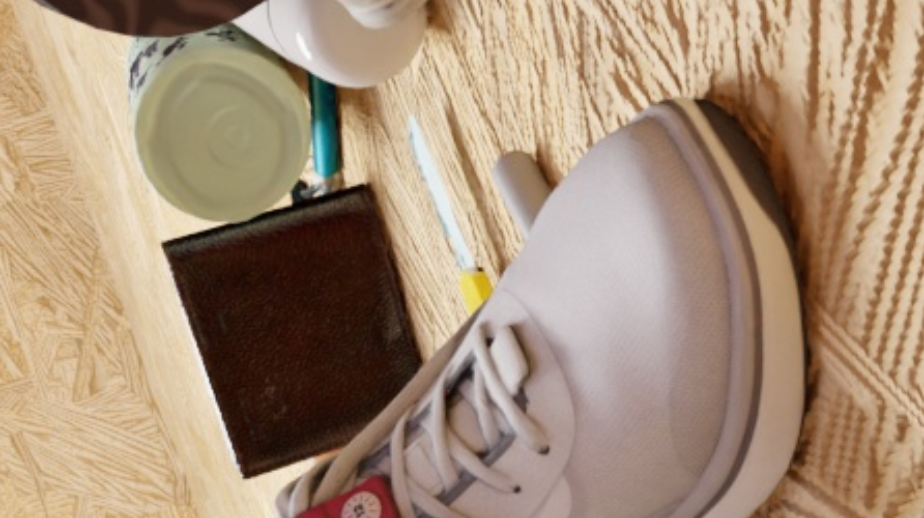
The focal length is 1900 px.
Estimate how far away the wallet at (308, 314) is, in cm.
88.1
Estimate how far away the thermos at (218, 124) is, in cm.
90.6
